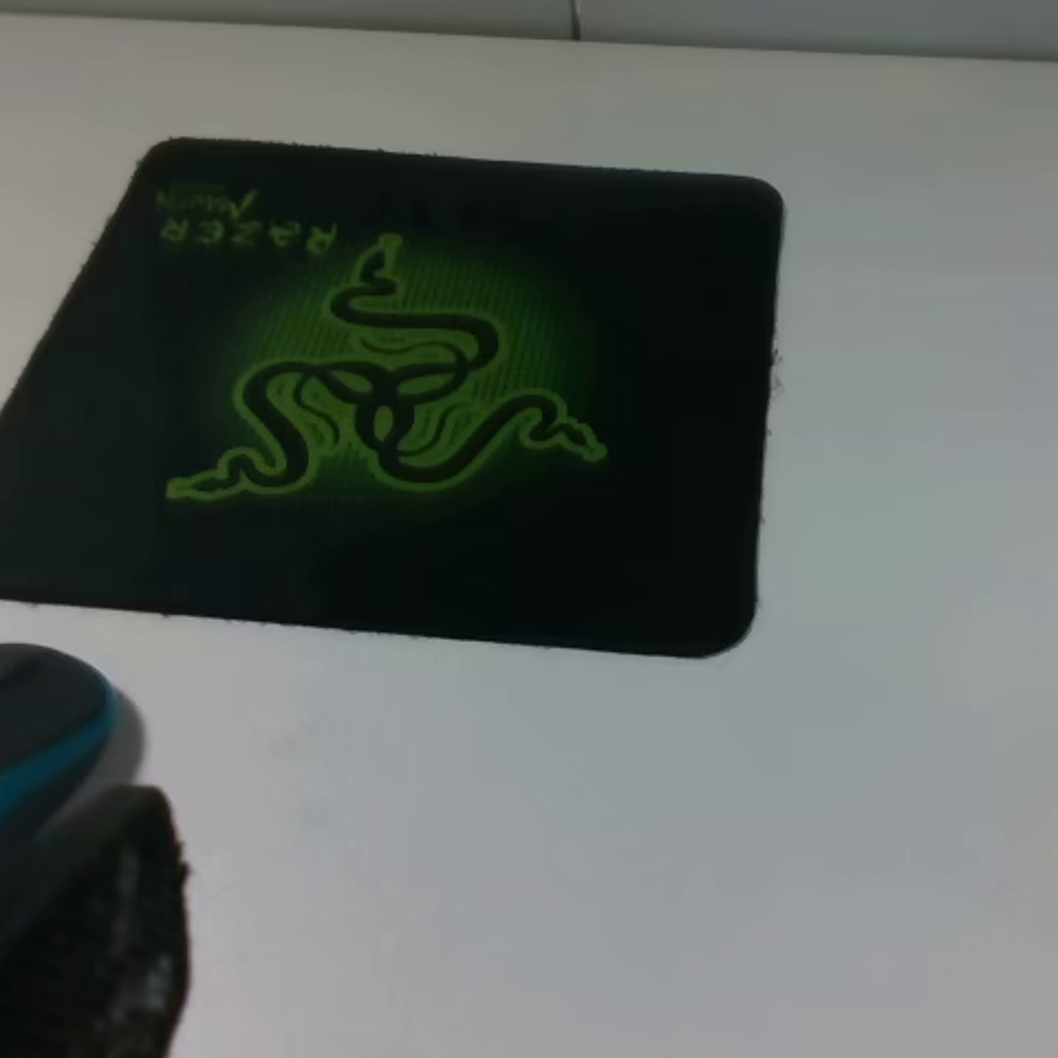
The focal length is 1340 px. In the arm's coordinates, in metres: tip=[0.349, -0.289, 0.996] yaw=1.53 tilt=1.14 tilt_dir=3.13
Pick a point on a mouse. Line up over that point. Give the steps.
Mouse: pixel (27, 710)
Spot straight below the gripper: below the image
Error right in the image: about -0.183 m
Error up in the image: about 0.167 m
Image right, in the arm's axes = (cos(yaw), sin(yaw)) = (cos(1.53), sin(1.53)) = (0.041, 0.999)
Image up, in the arm's axes = (-sin(yaw), cos(yaw)) = (-0.999, 0.041)
Move = error right * image right + error up * image up = -0.183 * (0.041, 0.999) + 0.167 * (-0.999, 0.041) = (-0.174, -0.176) m
New position = tip + move = (0.349, -0.289) + (-0.174, -0.176) = (0.175, -0.465) m
Distance to move = sqrt((-0.174)^2 + (-0.176)^2) = 0.247 m
Already lined up (within 0.02 m)? 0.247 >= 0.02, so no
